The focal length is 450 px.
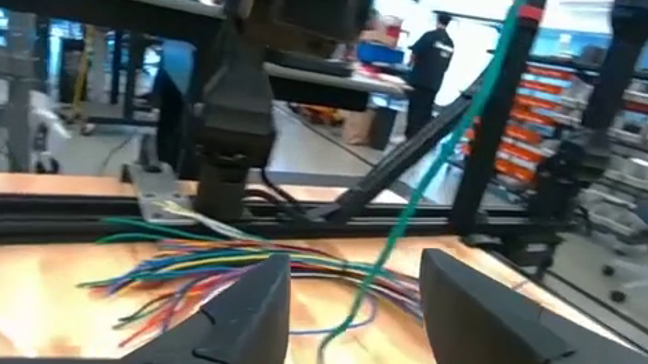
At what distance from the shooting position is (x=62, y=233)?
1.337 ft

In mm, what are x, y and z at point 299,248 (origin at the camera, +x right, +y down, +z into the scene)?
(-25, 69, 459)

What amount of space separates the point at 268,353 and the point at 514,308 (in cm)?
4.3

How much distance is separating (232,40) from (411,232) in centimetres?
34.3

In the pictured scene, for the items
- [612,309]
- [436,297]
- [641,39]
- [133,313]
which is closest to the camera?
[436,297]

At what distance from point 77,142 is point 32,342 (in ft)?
9.616

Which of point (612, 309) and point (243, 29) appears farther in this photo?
point (612, 309)

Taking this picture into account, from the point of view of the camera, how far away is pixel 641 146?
10.294ft

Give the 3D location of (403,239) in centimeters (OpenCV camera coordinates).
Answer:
(10.6, 7.7, 60.1)

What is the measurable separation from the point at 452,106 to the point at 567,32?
4.165m

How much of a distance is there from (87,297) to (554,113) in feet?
12.822

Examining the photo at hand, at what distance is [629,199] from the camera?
3064 mm

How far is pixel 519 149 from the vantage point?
376.7 centimetres

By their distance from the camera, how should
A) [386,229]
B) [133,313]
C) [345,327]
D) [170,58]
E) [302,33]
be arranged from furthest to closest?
[170,58] → [386,229] → [345,327] → [133,313] → [302,33]

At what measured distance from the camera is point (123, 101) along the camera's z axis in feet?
11.184

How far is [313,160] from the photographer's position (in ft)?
11.874

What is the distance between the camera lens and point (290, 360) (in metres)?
0.327

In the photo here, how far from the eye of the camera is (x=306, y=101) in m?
0.887

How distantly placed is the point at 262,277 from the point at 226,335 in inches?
0.91

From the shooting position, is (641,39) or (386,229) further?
(641,39)

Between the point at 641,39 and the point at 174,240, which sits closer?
the point at 174,240

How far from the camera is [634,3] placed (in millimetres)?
682

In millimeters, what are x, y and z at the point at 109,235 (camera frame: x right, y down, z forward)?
(-208, 51, 427)
